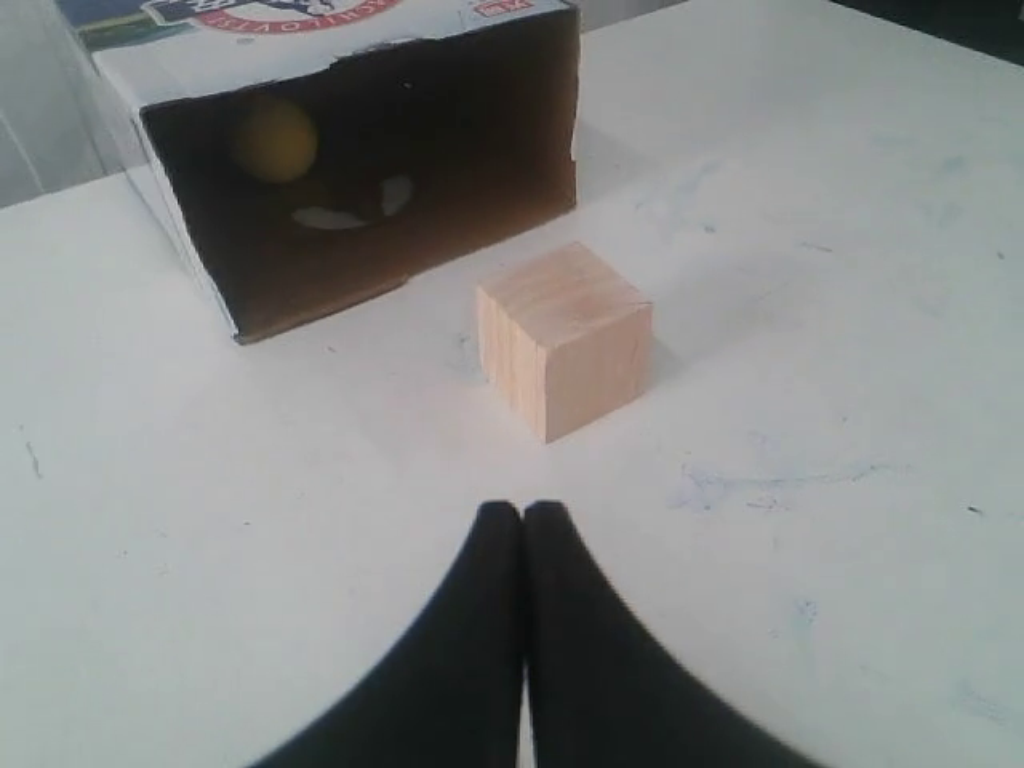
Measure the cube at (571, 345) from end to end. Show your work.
True size ≈ 8.2 cm
Opposite edges: (530, 262), (606, 414)
Size in pixels = √((606 − 530)² + (414 − 262)²) = 170 px
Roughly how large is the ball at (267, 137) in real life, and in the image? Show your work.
True size ≈ 4.4 cm
Opposite edges: (239, 123), (314, 161)
Size in pixels = √((314 − 239)² + (161 − 123)²) = 84 px
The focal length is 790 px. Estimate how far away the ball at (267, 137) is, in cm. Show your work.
Distance = focal length × true size ÷ size in pixels = 790 × 4.4 ÷ 84 = 41.4 cm
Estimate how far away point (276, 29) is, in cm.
42.0
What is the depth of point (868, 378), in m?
0.402
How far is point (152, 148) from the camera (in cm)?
35.5
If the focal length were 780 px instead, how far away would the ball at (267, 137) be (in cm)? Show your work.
Distance = focal length × true size ÷ size in pixels = 780 × 4.4 ÷ 84 = 40.9 cm
